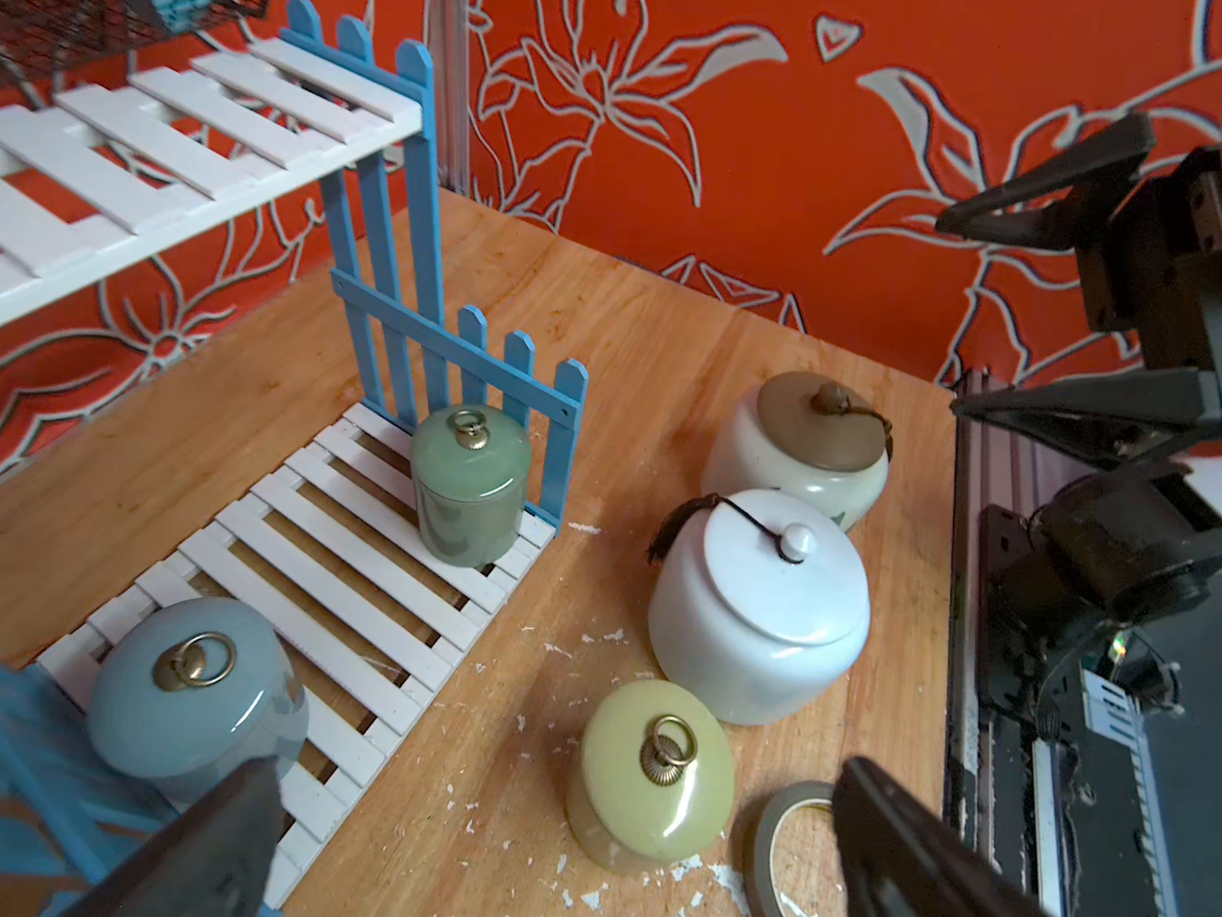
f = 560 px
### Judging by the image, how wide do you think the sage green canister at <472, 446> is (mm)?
71 mm.

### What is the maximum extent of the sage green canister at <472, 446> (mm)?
110 mm.

